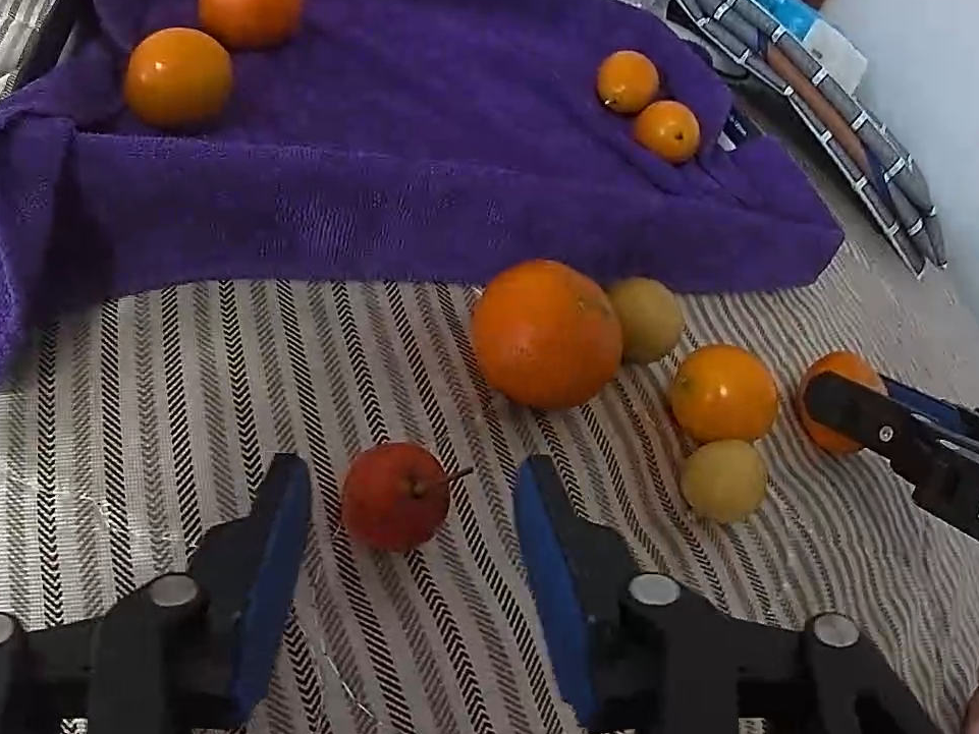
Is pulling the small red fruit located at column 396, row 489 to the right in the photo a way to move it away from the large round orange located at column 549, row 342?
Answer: no
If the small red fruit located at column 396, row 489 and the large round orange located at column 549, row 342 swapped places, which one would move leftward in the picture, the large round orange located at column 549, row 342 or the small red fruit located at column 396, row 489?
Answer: the large round orange
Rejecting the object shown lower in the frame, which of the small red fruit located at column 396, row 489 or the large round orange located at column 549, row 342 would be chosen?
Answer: the large round orange
